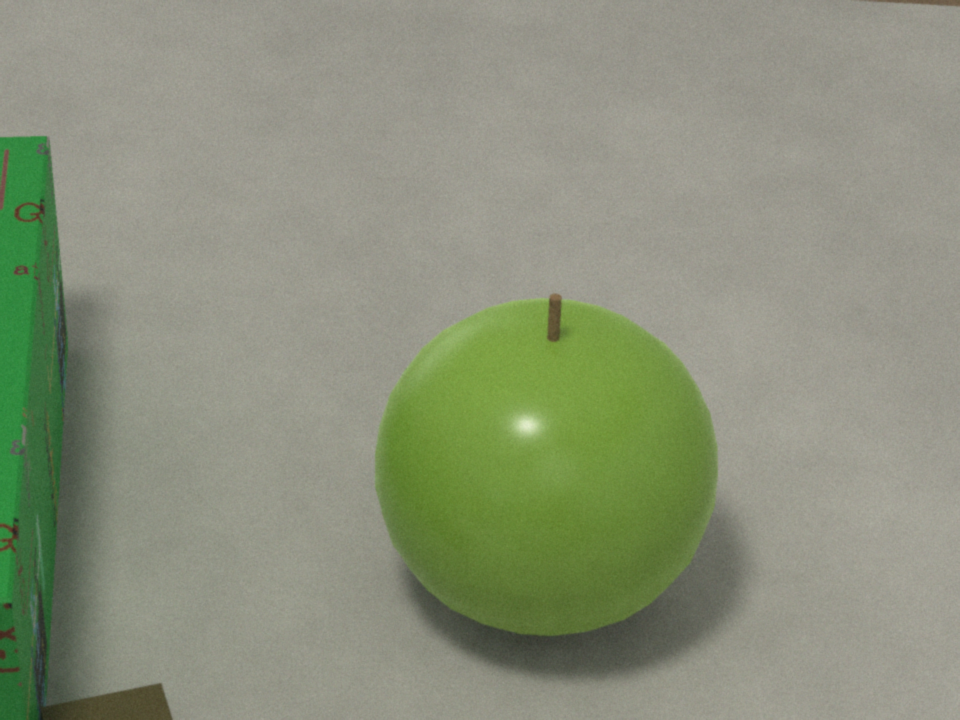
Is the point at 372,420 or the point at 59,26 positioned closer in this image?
the point at 372,420

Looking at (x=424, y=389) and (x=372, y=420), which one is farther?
(x=372, y=420)

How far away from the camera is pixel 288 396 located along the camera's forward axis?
0.580m

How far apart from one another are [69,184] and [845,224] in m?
0.209

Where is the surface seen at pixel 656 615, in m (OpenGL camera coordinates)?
(0.038, -0.055, -0.521)

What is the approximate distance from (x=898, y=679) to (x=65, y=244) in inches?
9.86

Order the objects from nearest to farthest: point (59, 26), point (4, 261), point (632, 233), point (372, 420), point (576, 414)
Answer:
point (576, 414), point (4, 261), point (372, 420), point (632, 233), point (59, 26)

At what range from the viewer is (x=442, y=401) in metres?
0.484

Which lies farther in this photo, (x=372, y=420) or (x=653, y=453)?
(x=372, y=420)

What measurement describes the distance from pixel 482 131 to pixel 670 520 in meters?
0.223

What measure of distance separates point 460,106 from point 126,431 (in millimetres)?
172

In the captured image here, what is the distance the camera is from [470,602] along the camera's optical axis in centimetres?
49.0

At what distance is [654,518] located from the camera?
48.1 cm

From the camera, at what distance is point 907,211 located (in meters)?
0.653

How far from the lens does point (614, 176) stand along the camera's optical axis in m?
0.664

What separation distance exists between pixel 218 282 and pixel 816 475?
0.162 meters

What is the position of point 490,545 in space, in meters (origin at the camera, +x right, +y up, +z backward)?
(0.002, -0.037, -0.478)

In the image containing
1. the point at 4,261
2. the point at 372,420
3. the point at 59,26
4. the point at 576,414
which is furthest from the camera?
the point at 59,26

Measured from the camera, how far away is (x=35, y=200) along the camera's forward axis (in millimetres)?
535

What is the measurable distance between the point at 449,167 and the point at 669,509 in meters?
0.205

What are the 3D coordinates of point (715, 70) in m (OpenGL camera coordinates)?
(0.069, 0.085, -0.712)

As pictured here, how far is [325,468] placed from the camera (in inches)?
21.97

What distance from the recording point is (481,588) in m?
0.485
